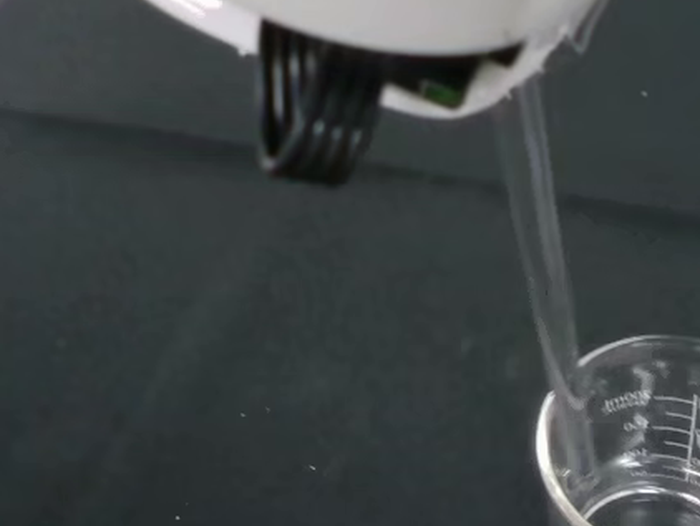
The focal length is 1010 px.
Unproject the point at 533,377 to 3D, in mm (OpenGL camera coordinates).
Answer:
(71, -44, -391)

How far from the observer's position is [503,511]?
359 mm

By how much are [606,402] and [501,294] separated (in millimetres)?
130

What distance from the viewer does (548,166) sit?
45.0cm

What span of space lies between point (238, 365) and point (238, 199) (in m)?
0.095

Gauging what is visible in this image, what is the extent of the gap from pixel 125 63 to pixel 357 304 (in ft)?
0.739

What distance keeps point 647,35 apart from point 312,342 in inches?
9.19

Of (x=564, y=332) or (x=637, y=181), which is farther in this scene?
(x=637, y=181)

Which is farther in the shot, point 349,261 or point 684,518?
point 349,261

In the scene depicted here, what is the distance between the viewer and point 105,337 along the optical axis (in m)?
0.442

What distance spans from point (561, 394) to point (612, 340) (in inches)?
5.13

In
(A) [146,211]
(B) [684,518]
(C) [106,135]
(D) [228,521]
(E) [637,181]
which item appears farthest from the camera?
(C) [106,135]

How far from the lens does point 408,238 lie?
447 mm

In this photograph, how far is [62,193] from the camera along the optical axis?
0.506m

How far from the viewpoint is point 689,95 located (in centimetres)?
47.1

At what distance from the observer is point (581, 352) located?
0.394 meters

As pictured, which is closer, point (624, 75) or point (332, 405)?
point (332, 405)

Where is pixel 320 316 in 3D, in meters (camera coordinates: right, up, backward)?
(-0.012, -0.023, -0.429)

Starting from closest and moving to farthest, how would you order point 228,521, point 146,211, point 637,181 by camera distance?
point 228,521 < point 637,181 < point 146,211

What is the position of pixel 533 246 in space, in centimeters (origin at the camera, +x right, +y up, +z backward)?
(7.8, 0.7, -43.0)

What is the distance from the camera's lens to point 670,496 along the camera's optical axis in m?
0.326

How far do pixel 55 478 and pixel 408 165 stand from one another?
0.208m

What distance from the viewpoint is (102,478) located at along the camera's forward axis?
39.7 centimetres
